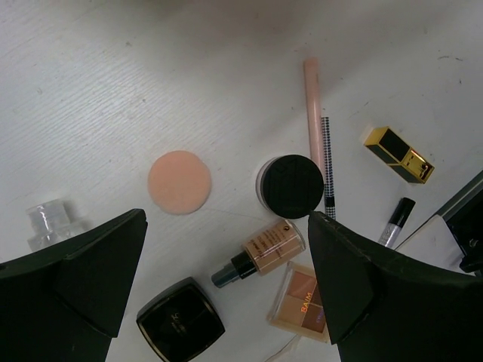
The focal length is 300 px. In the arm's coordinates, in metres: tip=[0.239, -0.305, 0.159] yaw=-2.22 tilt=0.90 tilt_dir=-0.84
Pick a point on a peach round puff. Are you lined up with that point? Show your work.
Peach round puff: pixel (179, 182)
Spot straight below the gripper: (197, 200)
Offset right in the image ≈ -0.016 m
Offset up in the image ≈ 0.018 m
Image right, in the arm's axes = (cos(yaw), sin(yaw)) = (cos(-2.22), sin(-2.22)) = (-0.605, -0.797)
Image up, in the arm's axes = (-sin(yaw), cos(yaw)) = (0.797, -0.605)
Move = offset right × image right + offset up × image up = -0.016 × (-0.605, -0.797) + 0.018 × (0.797, -0.605) = (0.024, 0.002) m
New position = tip + move = (0.239, -0.305) + (0.024, 0.002) = (0.263, -0.303) m
Distance to move = √(0.024² + 0.002²) = 0.024 m
Lined up (within 0.02 m)? 0.024 ≥ 0.02, so no
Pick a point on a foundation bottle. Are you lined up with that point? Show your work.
Foundation bottle: pixel (264, 251)
Spot straight below the gripper: (197, 200)
Offset right in the image ≈ 0.059 m
Offset up in the image ≈ -0.047 m
Image right, in the arm's axes = (cos(yaw), sin(yaw)) = (cos(-2.22), sin(-2.22)) = (-0.605, -0.797)
Image up, in the arm's axes = (-sin(yaw), cos(yaw)) = (0.797, -0.605)
Move = offset right × image right + offset up × image up = 0.059 × (-0.605, -0.797) + (-0.047) × (0.797, -0.605) = (-0.073, -0.019) m
New position = tip + move = (0.239, -0.305) + (-0.073, -0.019) = (0.166, -0.324) m
Distance to move = √((-0.073)² + (-0.019)²) = 0.075 m
Lined up (within 0.02 m)? 0.075 ≥ 0.02, so no
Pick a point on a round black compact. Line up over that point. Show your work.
Round black compact: pixel (291, 186)
Spot straight below the gripper: (197, 200)
Offset right in the image ≈ 0.088 m
Offset up in the image ≈ 0.014 m
Image right, in the arm's axes = (cos(yaw), sin(yaw)) = (cos(-2.22), sin(-2.22)) = (-0.605, -0.797)
Image up, in the arm's axes = (-sin(yaw), cos(yaw)) = (0.797, -0.605)
Move = offset right × image right + offset up × image up = 0.088 × (-0.605, -0.797) + 0.014 × (0.797, -0.605) = (-0.042, -0.079) m
New position = tip + move = (0.239, -0.305) + (-0.042, -0.079) = (0.197, -0.384) m
Distance to move = √((-0.042)² + (-0.079)²) = 0.089 m
Lined up before the move (within 0.02 m)? 0.089 ≥ 0.02, so no
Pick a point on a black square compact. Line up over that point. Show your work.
Black square compact: pixel (181, 320)
Spot straight below the gripper: (197, 200)
Offset right in the image ≈ -0.015 m
Offset up in the image ≈ -0.112 m
Image right, in the arm's axes = (cos(yaw), sin(yaw)) = (cos(-2.22), sin(-2.22)) = (-0.605, -0.797)
Image up, in the arm's axes = (-sin(yaw), cos(yaw)) = (0.797, -0.605)
Move = offset right × image right + offset up × image up = -0.015 × (-0.605, -0.797) + (-0.112) × (0.797, -0.605) = (-0.080, 0.080) m
New position = tip + move = (0.239, -0.305) + (-0.080, 0.080) = (0.159, -0.225) m
Distance to move = √((-0.080)² + 0.080²) = 0.113 m
Lined up before the move (within 0.02 m)? 0.113 ≥ 0.02, so no
